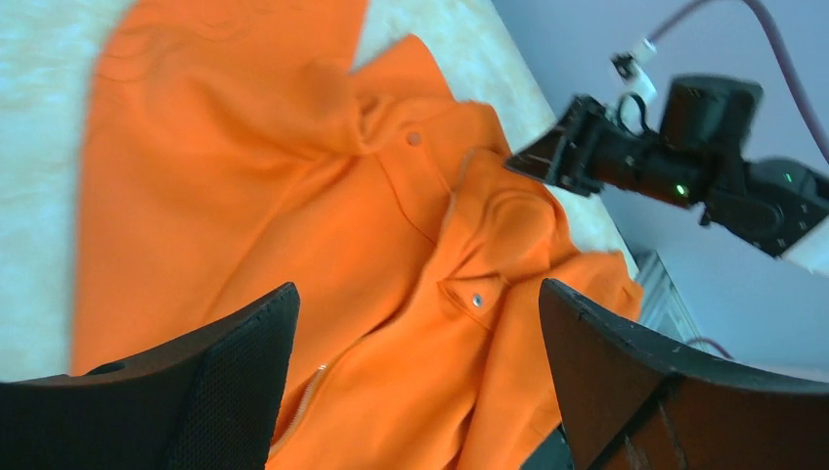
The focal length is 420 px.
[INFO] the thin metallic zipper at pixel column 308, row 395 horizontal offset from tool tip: 3.9 inches to the left.
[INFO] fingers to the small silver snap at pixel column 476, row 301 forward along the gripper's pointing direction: 7.0 inches.
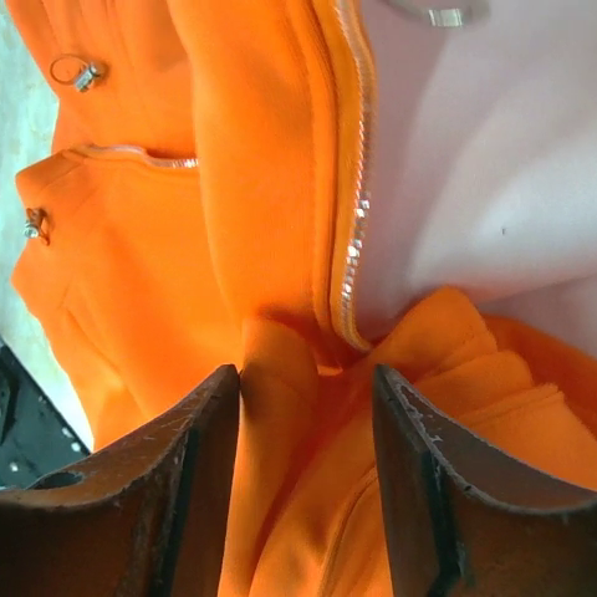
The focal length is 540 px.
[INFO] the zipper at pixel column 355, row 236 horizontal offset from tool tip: 0.5 inches to the right.
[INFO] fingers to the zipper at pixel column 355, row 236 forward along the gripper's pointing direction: 0.7 inches.
